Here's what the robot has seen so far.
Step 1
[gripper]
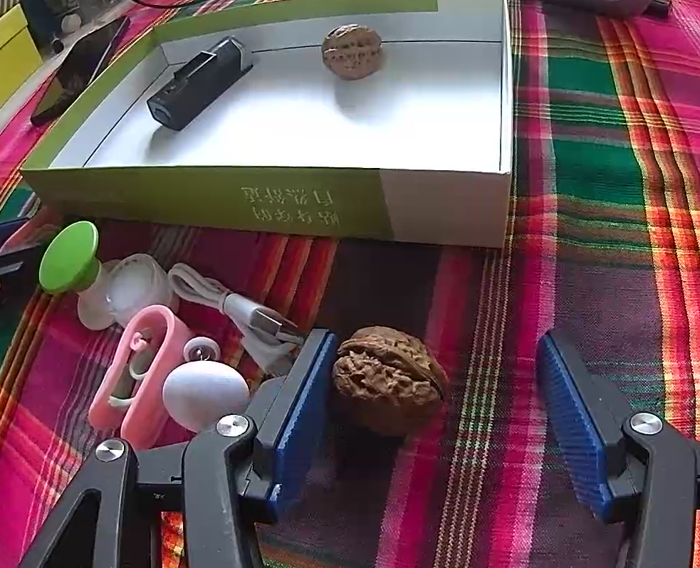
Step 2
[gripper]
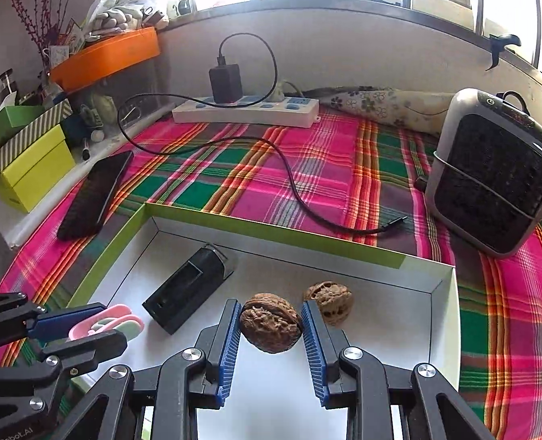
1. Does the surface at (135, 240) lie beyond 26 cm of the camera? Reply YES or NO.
NO
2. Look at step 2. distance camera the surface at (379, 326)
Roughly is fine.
approximately 14 cm
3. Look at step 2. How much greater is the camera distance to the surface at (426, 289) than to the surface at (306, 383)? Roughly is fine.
approximately 3 cm
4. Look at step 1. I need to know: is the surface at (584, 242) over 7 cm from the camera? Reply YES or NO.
YES
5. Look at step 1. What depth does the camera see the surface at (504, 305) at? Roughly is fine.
approximately 13 cm
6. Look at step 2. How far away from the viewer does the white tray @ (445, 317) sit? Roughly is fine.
approximately 11 cm
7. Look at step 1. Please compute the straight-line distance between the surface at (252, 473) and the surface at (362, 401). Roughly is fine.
approximately 4 cm
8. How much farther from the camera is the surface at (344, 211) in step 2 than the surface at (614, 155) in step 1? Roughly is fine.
7 cm
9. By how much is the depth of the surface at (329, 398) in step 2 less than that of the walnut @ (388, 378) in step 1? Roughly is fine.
5 cm
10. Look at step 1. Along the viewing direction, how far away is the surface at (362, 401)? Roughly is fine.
approximately 11 cm
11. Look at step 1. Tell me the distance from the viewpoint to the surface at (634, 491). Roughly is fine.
approximately 6 cm
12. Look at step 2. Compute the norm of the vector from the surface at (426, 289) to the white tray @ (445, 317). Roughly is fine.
approximately 3 cm
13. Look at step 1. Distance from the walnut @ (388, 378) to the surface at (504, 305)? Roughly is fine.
approximately 5 cm
